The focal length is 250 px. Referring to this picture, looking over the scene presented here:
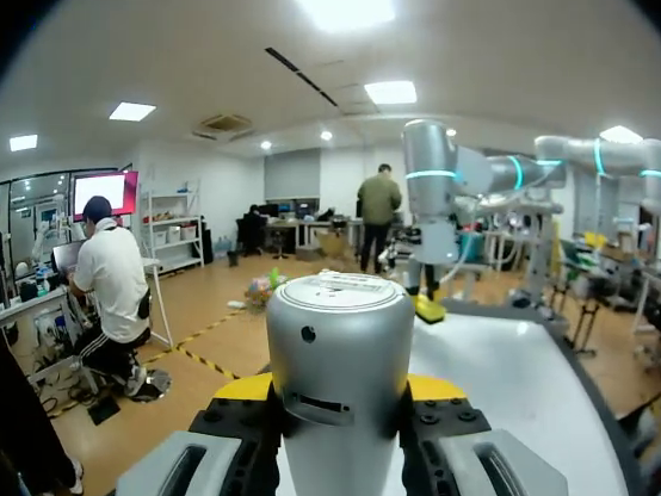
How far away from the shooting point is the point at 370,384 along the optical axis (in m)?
0.067

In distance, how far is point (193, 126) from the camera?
354.5cm

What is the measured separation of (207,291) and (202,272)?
116.9cm

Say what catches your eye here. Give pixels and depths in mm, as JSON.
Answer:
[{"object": "probe", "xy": [339, 395], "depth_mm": 66}]

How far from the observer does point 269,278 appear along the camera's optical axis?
9.016ft

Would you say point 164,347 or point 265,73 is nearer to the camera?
point 164,347

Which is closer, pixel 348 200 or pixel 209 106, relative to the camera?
pixel 209 106

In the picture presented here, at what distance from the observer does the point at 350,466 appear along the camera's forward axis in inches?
2.66

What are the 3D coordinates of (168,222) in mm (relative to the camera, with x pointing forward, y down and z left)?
(3909, -518, 2936)

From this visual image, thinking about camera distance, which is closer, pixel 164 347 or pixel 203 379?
pixel 203 379

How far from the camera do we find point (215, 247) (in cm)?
513.8

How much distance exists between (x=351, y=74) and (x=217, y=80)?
1.540 meters

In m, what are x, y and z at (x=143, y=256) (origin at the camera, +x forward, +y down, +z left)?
(3.677, 0.085, 3.394)

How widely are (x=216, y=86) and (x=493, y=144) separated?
4925 mm

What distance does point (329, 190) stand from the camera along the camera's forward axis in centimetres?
559.7

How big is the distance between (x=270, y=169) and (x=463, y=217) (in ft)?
17.690

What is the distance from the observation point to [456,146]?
17.55 inches

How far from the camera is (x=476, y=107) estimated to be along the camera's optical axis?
2797 mm
